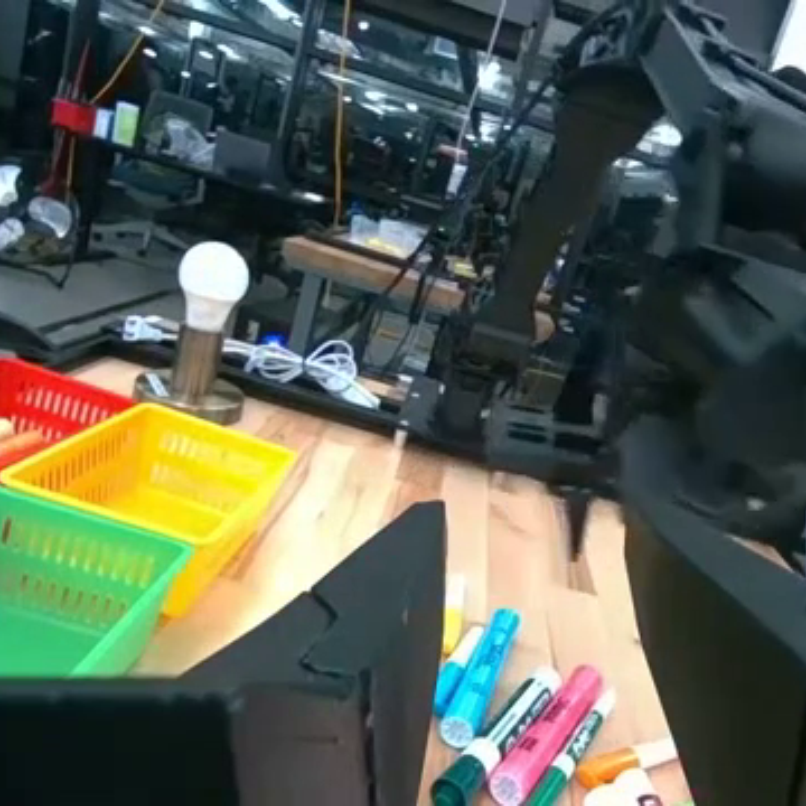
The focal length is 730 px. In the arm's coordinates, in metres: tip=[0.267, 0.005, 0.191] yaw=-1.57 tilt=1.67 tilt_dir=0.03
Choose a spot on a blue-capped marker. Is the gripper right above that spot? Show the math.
Blue-capped marker: pixel (464, 648)
Where the gripper would land: below the image
Offset right in the image ≈ 0.028 m
Offset up in the image ≈ 0.282 m
Image right, in the arm's axes = (cos(yaw), sin(yaw)) = (cos(-1.57), sin(-1.57)) = (0.001, -1.000)
Image up, in the arm's axes = (-sin(yaw), cos(yaw)) = (1.000, 0.001)
Move = offset right × image right + offset up × image up = 0.028 × (0.001, -1.000) + 0.282 × (1.000, 0.001) = (0.282, -0.028) m
Goal = tip + move = (0.267, 0.005) + (0.282, -0.028) = (0.549, -0.023) m
Distance to move = √(0.282² + (-0.028)²) = 0.283 m
Lined up (within 0.02 m)? 0.283 ≥ 0.02, so no
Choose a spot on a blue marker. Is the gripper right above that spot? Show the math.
Blue marker: pixel (460, 726)
Where the gripper would land: below the image
Offset right in the image ≈ 0.027 m
Offset up in the image ≈ 0.205 m
Image right, in the arm's axes = (cos(yaw), sin(yaw)) = (cos(-1.57), sin(-1.57)) = (0.001, -1.000)
Image up, in the arm's axes = (-sin(yaw), cos(yaw)) = (1.000, 0.001)
Move = offset right × image right + offset up × image up = 0.027 × (0.001, -1.000) + 0.205 × (1.000, 0.001) = (0.205, -0.027) m
Goal = tip + move = (0.267, 0.005) + (0.205, -0.027) = (0.472, -0.022) m
Distance to move = √(0.205² + (-0.027)²) = 0.207 m
Lined up (within 0.02 m)? 0.207 ≥ 0.02, so no
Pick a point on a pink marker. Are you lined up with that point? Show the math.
Pink marker: pixel (520, 771)
Where the gripper would land: below the image
Offset right in the image ≈ 0.058 m
Offset up in the image ≈ 0.187 m
Image right, in the arm's axes = (cos(yaw), sin(yaw)) = (cos(-1.57), sin(-1.57)) = (0.001, -1.000)
Image up, in the arm's axes = (-sin(yaw), cos(yaw)) = (1.000, 0.001)
Move = offset right × image right + offset up × image up = 0.058 × (0.001, -1.000) + 0.187 × (1.000, 0.001) = (0.187, -0.058) m
Goal = tip + move = (0.267, 0.005) + (0.187, -0.058) = (0.454, -0.053) m
Distance to move = √(0.187² + (-0.058)²) = 0.196 m
Lined up (within 0.02 m)? 0.196 ≥ 0.02, so no
